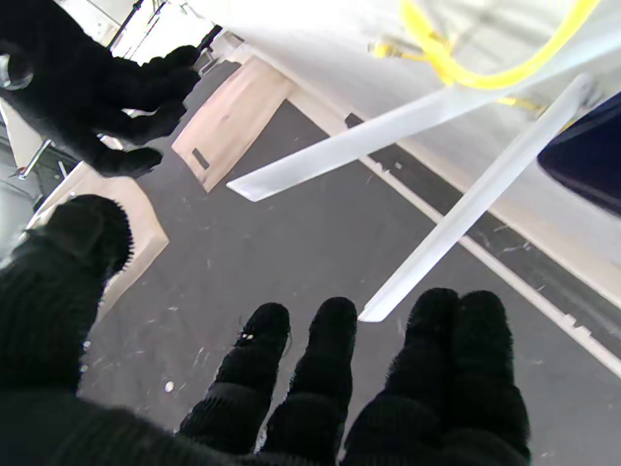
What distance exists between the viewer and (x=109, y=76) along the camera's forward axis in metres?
0.254

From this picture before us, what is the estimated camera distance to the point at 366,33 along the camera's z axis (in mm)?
355

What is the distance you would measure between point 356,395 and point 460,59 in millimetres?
460

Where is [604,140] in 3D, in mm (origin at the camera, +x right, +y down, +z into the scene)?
(190, -60, 248)

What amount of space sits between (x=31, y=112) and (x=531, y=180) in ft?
1.437

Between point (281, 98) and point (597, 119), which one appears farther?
point (281, 98)

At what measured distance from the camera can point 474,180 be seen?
0.484 m

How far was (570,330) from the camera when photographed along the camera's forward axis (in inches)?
18.21

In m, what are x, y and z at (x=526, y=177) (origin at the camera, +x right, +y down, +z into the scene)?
(0.213, -0.055, 0.374)

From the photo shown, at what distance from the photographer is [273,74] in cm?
78.7

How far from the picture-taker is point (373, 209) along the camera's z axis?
2.024ft

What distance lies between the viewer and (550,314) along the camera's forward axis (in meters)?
0.475

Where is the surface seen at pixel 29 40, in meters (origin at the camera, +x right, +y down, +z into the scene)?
(-0.193, -0.132, 0.222)

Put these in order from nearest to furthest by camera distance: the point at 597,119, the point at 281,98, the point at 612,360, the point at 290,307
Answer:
the point at 597,119
the point at 612,360
the point at 290,307
the point at 281,98

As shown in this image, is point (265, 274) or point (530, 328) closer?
point (530, 328)

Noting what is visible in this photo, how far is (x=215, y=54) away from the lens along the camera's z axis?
3.247 feet

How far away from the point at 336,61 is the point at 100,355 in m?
0.818

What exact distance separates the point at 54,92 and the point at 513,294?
554mm

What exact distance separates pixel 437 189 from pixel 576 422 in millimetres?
339

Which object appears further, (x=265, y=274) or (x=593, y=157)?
(x=265, y=274)

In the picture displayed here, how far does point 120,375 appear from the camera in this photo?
0.756 meters

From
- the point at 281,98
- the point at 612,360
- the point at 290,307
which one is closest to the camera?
the point at 612,360

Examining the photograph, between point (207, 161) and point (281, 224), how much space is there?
0.265 meters
